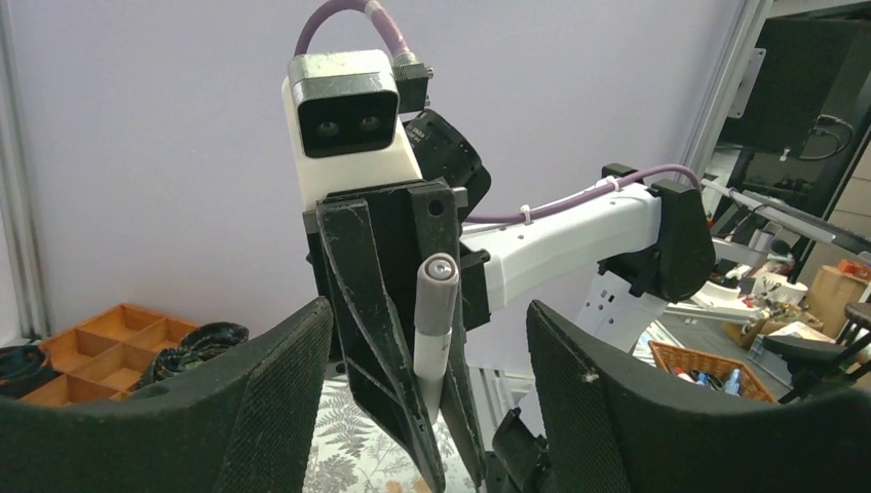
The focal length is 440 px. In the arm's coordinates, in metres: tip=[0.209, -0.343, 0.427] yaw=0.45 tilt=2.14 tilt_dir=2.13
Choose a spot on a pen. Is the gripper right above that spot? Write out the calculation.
Pen: pixel (431, 344)
Spot straight below the gripper: (431, 306)
Offset right in the picture ≈ 0.003 m
Offset up in the picture ≈ 0.007 m (as if seen from straight overhead; perspective puts the point's pixel below the landing spot)
Picture right, in the arm's axes = (cos(yaw), sin(yaw)) = (cos(0.45), sin(0.45)) = (0.900, 0.435)
Picture up, in the arm's axes = (-sin(yaw), cos(yaw)) = (-0.435, 0.900)
Move = offset right × picture right + offset up × picture up = 0.003 × (0.900, 0.435) + 0.007 × (-0.435, 0.900) = (0.000, 0.008) m
Goal = tip + move = (0.209, -0.343) + (0.000, 0.008) = (0.209, -0.335) m
Distance to move = √(0.000² + 0.008²) = 0.008 m
Lined up (within 0.02 m)? 0.008 < 0.02, so yes
